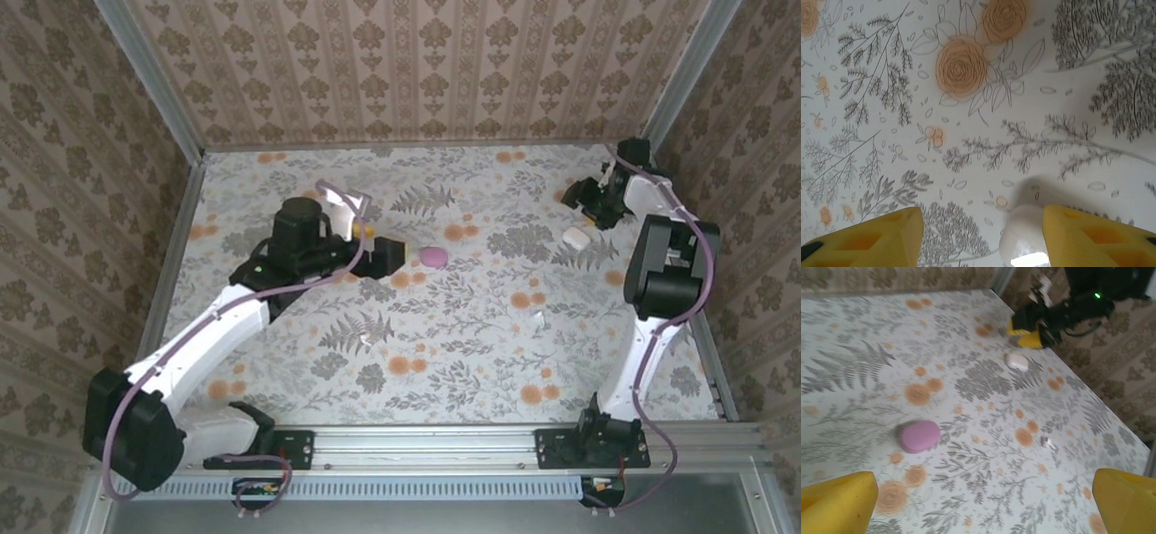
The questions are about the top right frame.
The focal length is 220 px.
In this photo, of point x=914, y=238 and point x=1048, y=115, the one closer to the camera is point x=914, y=238.
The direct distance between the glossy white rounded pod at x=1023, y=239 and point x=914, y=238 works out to 2.5 inches.
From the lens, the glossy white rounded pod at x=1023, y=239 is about 4.6 inches away.
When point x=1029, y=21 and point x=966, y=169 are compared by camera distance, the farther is point x=966, y=169.
